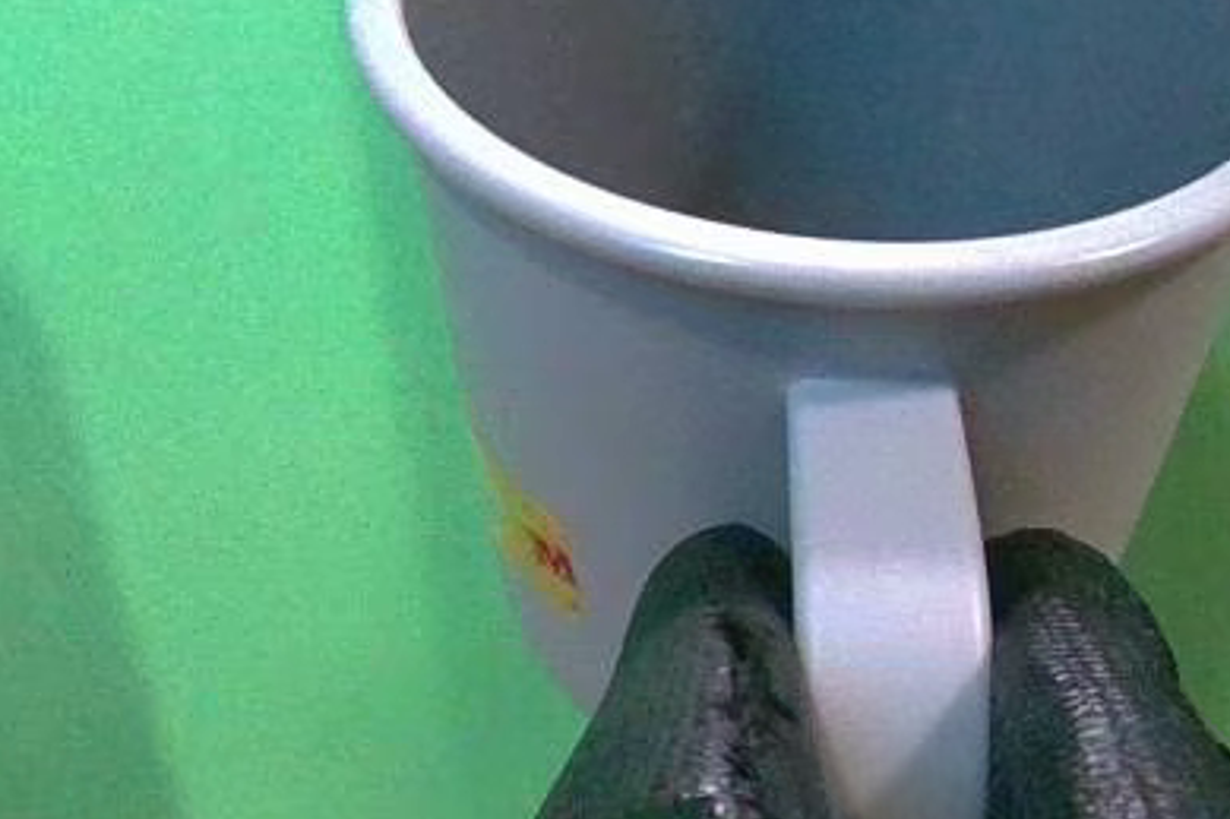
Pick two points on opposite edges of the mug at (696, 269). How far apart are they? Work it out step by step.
Actual span ≈ 6.8 cm
Opposite edges: (403, 133), (1149, 479)
Span in pixels = sqrt((1149 - 403)^2 + (479 - 133)^2) = 822 px
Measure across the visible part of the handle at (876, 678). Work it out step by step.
Actual span ≈ 1.0 cm
Opposite edges: (807, 682), (984, 673)
Span in pixels = sqrt((984 - 807)^2 + (682 - 673)^2) = 177 px
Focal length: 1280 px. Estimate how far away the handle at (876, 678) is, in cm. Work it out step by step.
Depth = focal length * actual span / span in pixels = 1280 * 1.0 / 177 = 7.2 cm
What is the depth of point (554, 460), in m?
0.113
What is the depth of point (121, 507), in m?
0.280
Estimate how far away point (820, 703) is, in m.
0.074
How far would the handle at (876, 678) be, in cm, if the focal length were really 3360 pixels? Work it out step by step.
Depth = focal length * actual span / span in pixels = 3360 * 1.0 / 177 = 19.0 cm
